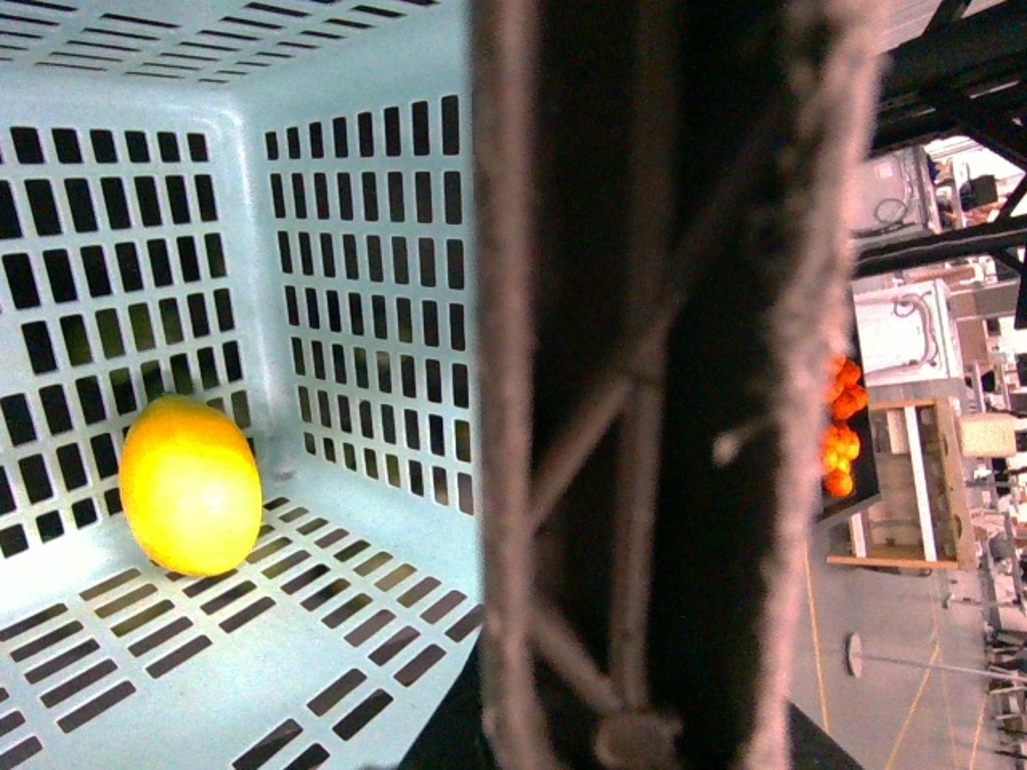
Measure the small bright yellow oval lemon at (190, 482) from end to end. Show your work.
Physical span ~ 7.9 cm
Edges: (190, 397), (190, 575)
Apparent span = 575 - 397 = 178 px
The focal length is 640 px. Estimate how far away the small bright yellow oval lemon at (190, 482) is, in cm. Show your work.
Depth = focal length * physical span / apparent span = 640 * 7.9 / 178 = 28.4 cm
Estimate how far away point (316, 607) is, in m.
0.281
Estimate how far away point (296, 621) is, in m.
0.274
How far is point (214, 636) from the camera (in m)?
0.266
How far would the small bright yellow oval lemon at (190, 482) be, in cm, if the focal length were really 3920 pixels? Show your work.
Depth = focal length * physical span / apparent span = 3920 * 7.9 / 178 = 174.0 cm
